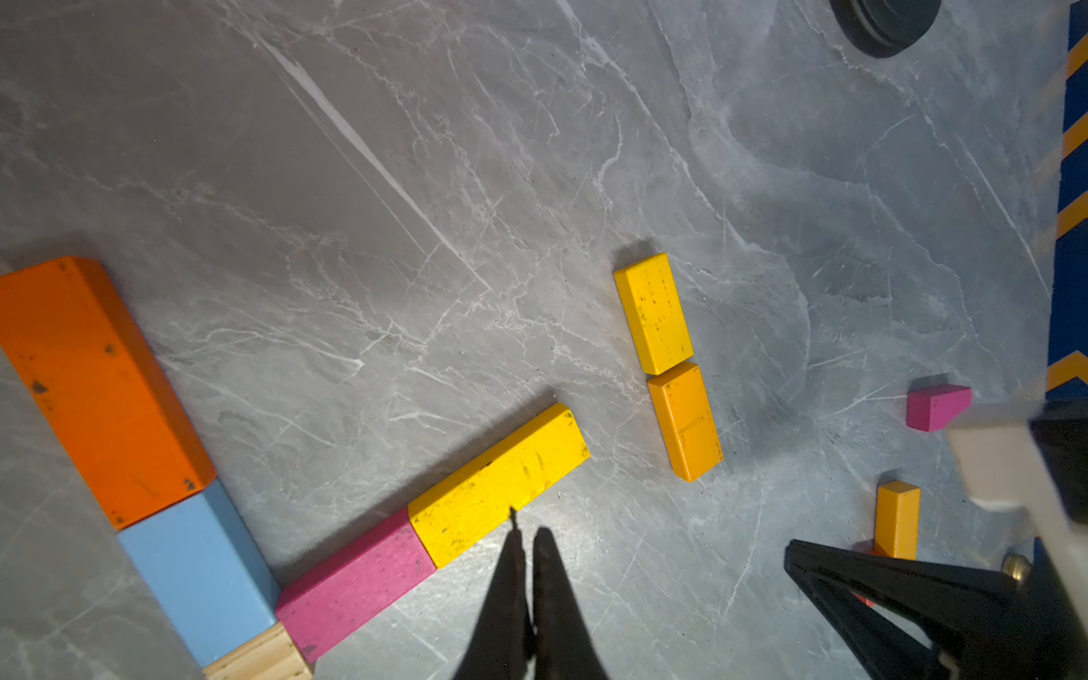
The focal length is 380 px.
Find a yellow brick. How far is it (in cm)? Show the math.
Pixel: (500, 483)
Edge pixels: (420, 540), (577, 424)
Size in the image = √((577 - 420)² + (540 - 424)²) = 195 px
Physical size ≈ 9.1 cm
Distance = focal length · physical size / size in the image = 380 · 9.1 / 195 = 17.7 cm
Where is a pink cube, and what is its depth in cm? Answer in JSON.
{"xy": [936, 406], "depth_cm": 31.6}
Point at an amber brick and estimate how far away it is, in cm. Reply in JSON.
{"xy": [687, 420], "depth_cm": 22.6}
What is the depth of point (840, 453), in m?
0.297
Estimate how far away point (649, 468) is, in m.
0.236
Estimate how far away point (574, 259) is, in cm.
21.1
